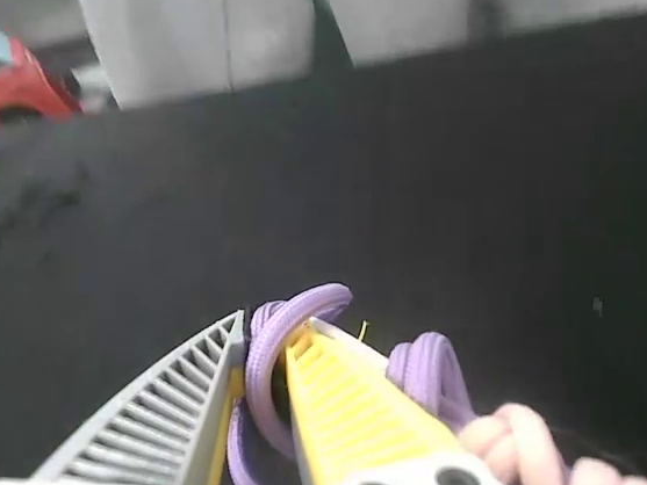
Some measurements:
Query: Is it more than 13 cm from the camera to the surface at <640, 130>?
Result: Yes.
Query: How much farther into the scene does the surface at <274, 239> lie than the surface at <550, 422>?
Result: Approximately 10 cm.
Query: How much distance separates the camera from the surface at <72, 472>?
Result: Approximately 8 cm.
